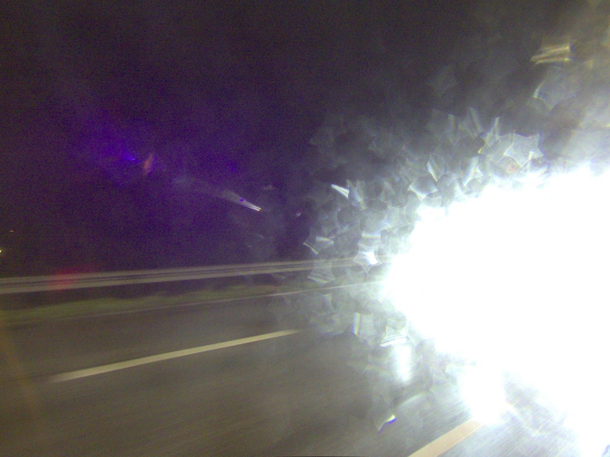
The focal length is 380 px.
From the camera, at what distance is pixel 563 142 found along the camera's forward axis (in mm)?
39490

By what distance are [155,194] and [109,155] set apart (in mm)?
7192

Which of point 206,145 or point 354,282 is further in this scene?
point 206,145

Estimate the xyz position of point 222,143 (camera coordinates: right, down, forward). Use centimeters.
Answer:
(-631, -636, 2949)

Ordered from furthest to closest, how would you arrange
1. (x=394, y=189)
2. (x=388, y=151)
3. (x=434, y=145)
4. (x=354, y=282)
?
(x=388, y=151) > (x=434, y=145) > (x=394, y=189) > (x=354, y=282)

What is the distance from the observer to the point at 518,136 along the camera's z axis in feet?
217

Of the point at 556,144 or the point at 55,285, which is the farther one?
the point at 556,144

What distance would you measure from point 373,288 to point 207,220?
9.03 m

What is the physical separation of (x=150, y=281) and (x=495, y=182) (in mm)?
24991

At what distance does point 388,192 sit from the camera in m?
21.9

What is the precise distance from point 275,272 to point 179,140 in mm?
20315

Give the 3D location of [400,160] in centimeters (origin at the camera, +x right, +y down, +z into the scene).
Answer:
(836, -566, 3244)

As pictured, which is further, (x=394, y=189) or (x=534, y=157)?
(x=534, y=157)

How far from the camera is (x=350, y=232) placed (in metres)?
19.3

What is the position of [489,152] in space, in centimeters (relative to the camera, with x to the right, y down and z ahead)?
(1268, -501, 2536)

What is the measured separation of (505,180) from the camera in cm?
2491

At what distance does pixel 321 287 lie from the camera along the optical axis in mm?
10818

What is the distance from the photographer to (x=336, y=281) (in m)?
11.6

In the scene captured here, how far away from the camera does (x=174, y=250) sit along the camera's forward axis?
47.8 feet

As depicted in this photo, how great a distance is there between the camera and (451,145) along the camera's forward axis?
24.4 m

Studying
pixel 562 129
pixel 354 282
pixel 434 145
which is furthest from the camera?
pixel 562 129

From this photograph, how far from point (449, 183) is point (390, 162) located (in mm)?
4385

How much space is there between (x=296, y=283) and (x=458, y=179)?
14.4 metres
